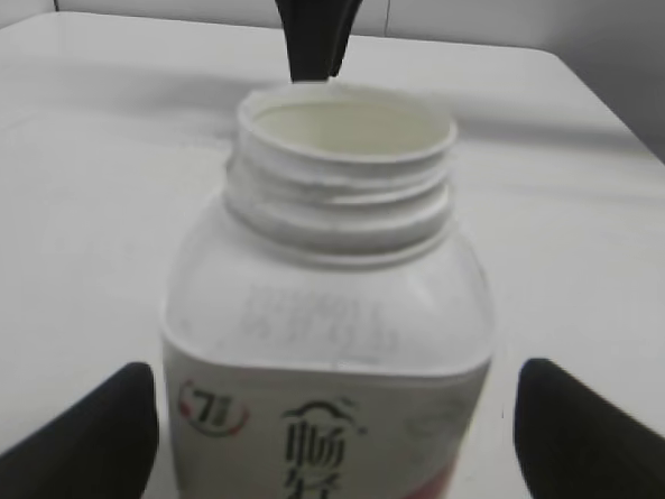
(1) From where this photo was taken, how far away is the spot at pixel (529,158) in millimeters?
Solution: ~366 millimetres
(2) So how far away from us is the spot at pixel (635,67) in this picture in millimeters?
Solution: ~591 millimetres
(3) If I'm looking through this camera, how far away is the spot at pixel (565,361) in millimeters?
Solution: ~214 millimetres
(4) depth from camera for the spot at pixel (505,459)
Give it in millimeters.
Solution: ~174 millimetres
(5) How far away does the spot at pixel (557,123) sit from the point where this was shot in millimeters?
Solution: ~420 millimetres
